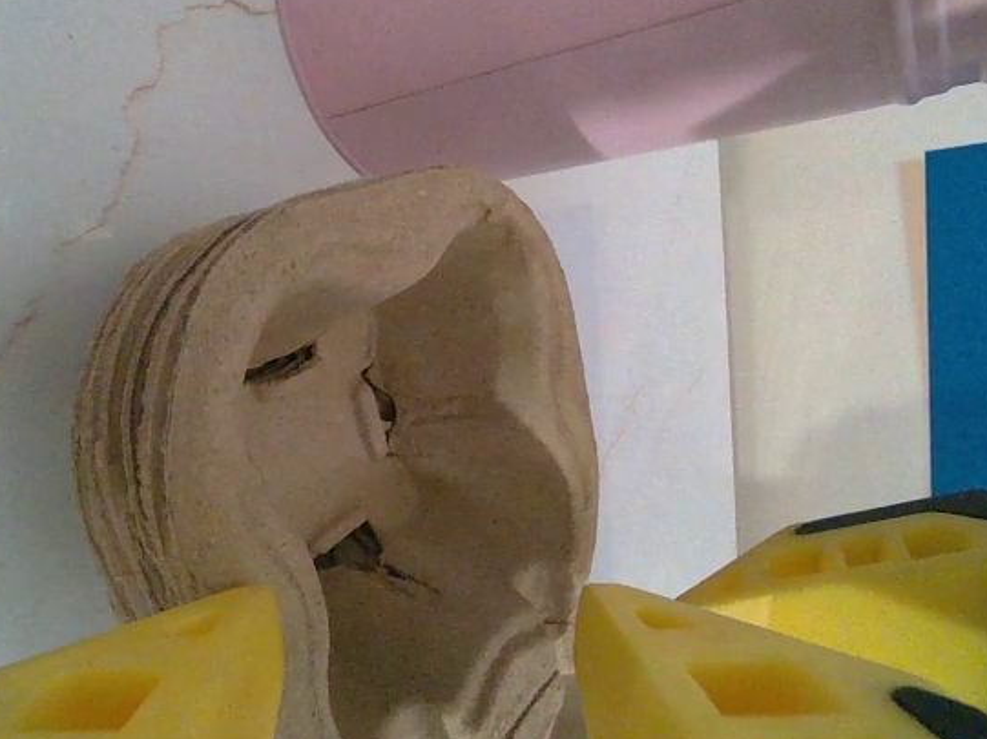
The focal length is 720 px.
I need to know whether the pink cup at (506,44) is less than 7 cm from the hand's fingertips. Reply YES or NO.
NO.

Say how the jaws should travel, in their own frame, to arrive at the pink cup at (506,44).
Right by 1.9 cm, then up by 6.5 cm, then forward by 11.2 cm.

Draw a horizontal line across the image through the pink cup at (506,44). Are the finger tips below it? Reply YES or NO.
YES.

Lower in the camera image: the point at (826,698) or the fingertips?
The point at (826,698).

